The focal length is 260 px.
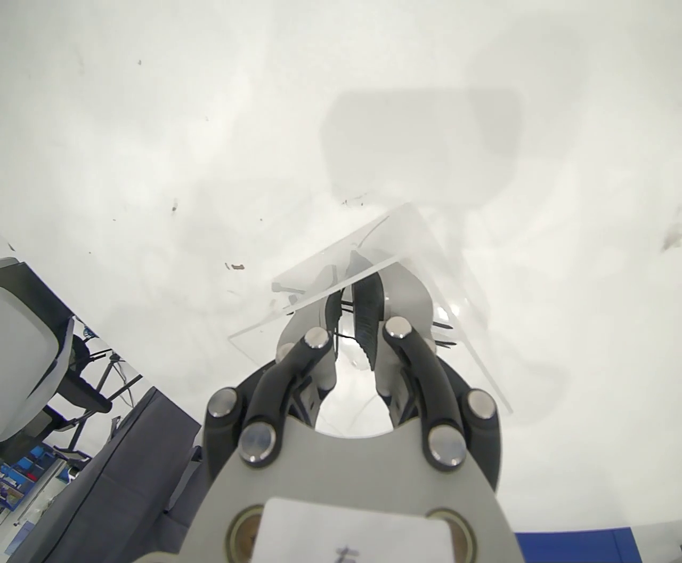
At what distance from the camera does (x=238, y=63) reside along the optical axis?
7.8 centimetres

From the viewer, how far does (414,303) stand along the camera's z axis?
9.9cm

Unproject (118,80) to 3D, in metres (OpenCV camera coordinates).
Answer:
(-0.089, -0.072, 0.086)

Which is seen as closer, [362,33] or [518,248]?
[362,33]

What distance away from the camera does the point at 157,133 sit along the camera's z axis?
0.096 m

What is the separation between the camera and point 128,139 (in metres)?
0.099

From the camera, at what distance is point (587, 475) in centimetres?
18.1

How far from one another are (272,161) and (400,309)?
7.4cm

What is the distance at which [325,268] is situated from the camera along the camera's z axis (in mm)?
116

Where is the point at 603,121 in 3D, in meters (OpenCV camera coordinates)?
(0.073, -0.043, 0.069)

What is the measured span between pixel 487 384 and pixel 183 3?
0.684ft

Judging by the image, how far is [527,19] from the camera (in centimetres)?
6.1

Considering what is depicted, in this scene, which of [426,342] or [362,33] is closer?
[362,33]

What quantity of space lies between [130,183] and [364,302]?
0.122 metres

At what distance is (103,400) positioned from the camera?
43.82 inches

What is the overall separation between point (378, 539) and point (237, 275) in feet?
0.383

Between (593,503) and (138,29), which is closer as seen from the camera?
(138,29)
